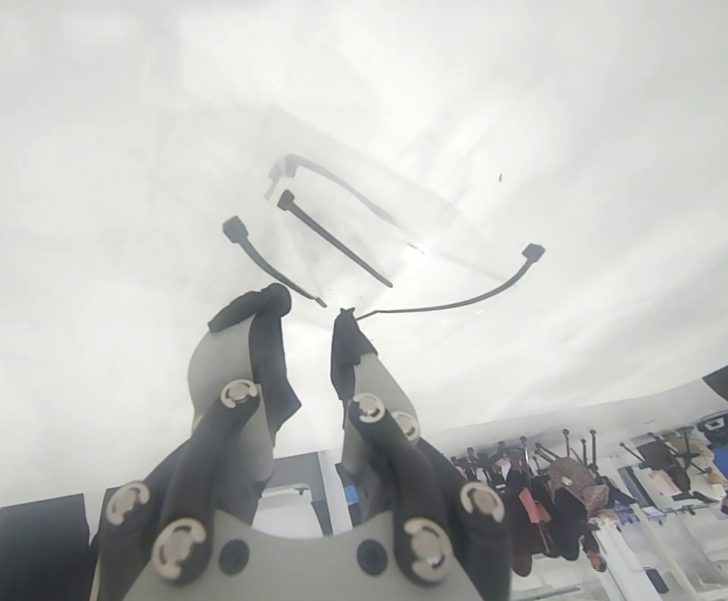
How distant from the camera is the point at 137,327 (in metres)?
0.14

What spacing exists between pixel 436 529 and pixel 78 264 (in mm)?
150

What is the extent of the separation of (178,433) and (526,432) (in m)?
3.92

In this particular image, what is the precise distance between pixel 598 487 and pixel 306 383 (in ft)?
13.46

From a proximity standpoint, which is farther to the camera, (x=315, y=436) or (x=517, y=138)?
(x=315, y=436)

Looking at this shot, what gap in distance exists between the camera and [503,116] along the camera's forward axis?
126 millimetres

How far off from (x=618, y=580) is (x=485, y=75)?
21.311 ft

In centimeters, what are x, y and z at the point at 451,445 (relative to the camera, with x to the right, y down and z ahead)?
(84.7, 150.7, 335.5)

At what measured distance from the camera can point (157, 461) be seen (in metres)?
0.27

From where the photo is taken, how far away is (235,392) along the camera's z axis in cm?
8.1

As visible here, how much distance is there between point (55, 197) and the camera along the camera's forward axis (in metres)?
0.09

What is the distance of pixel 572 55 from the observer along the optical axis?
11.9cm

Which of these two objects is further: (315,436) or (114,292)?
(315,436)

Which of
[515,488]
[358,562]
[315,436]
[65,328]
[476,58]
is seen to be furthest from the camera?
[515,488]

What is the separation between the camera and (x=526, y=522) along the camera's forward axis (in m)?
3.27

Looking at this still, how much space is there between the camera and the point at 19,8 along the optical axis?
67 mm

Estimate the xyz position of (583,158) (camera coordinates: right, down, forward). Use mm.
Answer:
(84, -54, 150)
